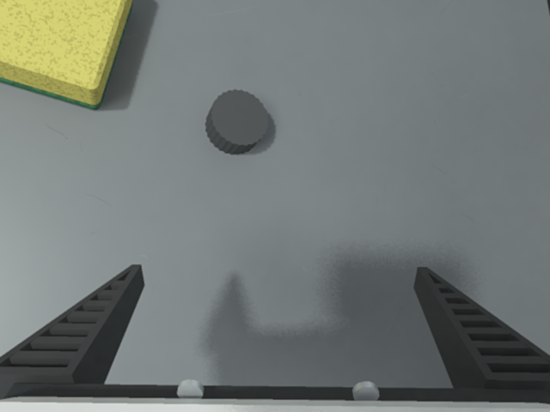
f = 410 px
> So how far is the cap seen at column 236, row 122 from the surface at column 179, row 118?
1.4 in
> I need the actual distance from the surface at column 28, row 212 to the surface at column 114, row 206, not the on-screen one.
1.5 in
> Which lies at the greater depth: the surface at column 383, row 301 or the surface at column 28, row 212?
The surface at column 383, row 301
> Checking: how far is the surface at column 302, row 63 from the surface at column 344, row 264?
5.4 in
